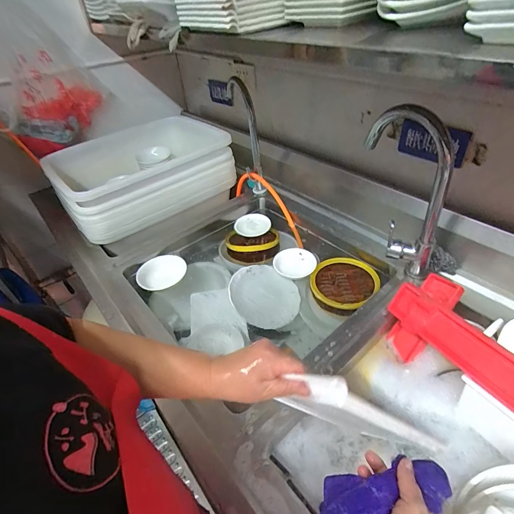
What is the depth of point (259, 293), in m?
0.780
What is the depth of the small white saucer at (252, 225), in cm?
101.3
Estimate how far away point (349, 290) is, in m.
0.769
